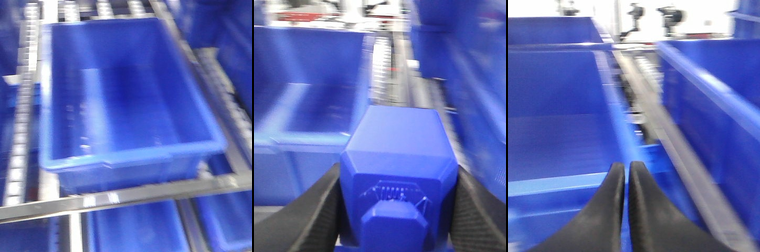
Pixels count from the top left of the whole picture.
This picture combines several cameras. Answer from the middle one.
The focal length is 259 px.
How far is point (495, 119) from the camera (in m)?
0.410
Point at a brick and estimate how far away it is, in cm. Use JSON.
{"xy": [395, 136], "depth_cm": 11.5}
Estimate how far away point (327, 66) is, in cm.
75.9
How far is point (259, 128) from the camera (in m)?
0.618
